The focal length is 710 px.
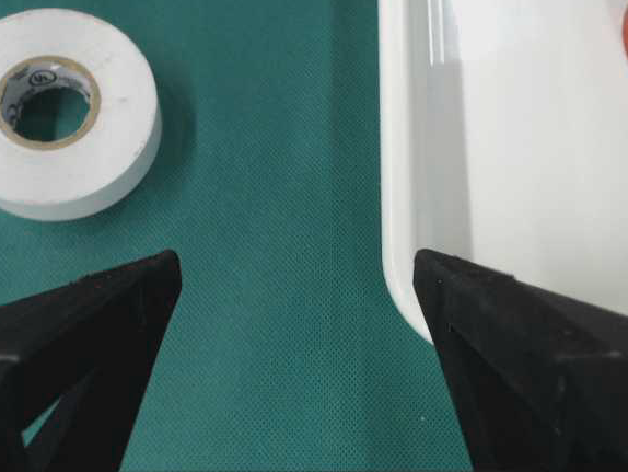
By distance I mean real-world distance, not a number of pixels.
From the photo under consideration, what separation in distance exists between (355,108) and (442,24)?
5.4 centimetres

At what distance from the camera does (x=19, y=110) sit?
0.259 metres

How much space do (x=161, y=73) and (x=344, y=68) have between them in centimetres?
7.1

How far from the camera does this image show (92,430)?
119 mm

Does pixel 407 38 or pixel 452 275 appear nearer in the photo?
pixel 452 275

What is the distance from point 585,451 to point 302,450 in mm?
169

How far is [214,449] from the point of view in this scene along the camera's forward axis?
235 mm

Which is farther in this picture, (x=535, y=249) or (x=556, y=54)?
(x=556, y=54)

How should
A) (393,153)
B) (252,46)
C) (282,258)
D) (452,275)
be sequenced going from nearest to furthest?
(452,275) → (393,153) → (282,258) → (252,46)

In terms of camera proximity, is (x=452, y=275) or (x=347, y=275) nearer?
(x=452, y=275)

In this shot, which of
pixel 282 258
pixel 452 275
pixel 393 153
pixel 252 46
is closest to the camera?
pixel 452 275

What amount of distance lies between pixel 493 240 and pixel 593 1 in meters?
0.118

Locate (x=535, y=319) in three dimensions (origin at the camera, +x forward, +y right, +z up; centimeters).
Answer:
(10.2, 3.2, -1.2)

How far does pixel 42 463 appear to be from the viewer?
0.115 meters

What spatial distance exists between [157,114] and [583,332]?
0.188 m

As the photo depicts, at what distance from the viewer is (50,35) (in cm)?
25.3

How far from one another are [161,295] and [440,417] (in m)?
0.137

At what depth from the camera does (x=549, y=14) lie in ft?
0.980

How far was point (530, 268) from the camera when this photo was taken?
0.265 metres

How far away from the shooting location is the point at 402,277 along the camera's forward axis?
214 mm

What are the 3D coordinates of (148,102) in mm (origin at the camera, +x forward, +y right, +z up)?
(250, -58, 47)

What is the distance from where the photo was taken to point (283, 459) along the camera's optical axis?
0.237 m

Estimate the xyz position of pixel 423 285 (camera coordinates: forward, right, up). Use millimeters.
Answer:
(150, 23, -10)
